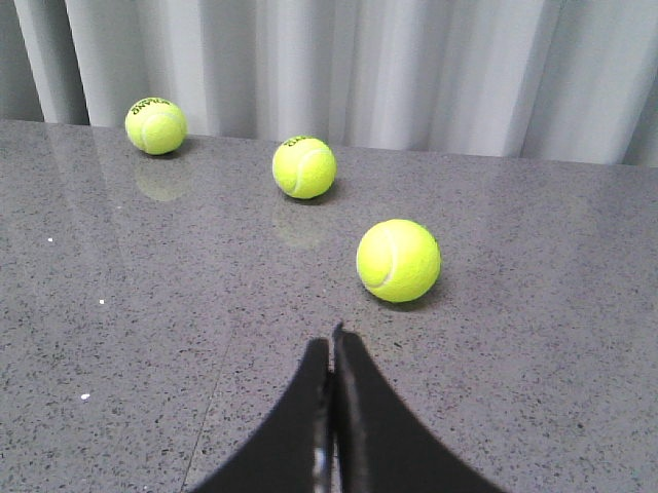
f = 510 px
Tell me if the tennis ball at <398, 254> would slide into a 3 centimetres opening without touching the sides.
no
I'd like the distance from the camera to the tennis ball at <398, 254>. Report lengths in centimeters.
around 37.8 centimetres
